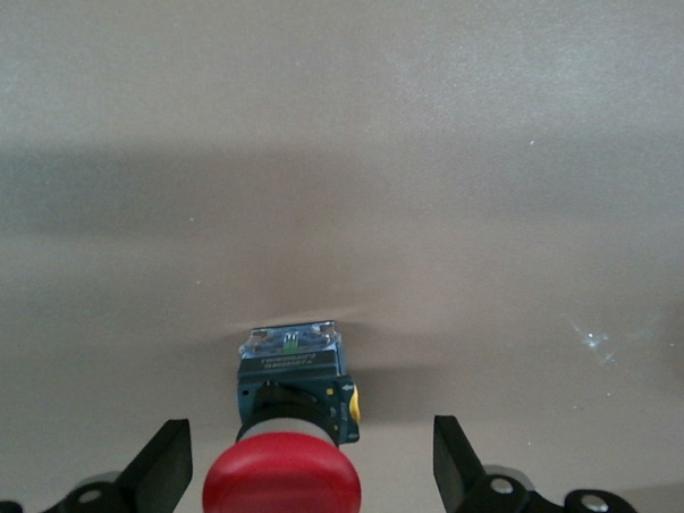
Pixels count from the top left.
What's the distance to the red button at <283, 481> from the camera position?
10.2cm.
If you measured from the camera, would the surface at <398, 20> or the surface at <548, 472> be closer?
The surface at <398, 20>.
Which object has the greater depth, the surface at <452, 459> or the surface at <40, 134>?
The surface at <40, 134>.
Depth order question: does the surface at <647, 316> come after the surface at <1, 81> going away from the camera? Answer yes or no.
Yes.
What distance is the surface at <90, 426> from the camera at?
17.8cm.
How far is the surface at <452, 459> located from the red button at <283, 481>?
4.9cm.
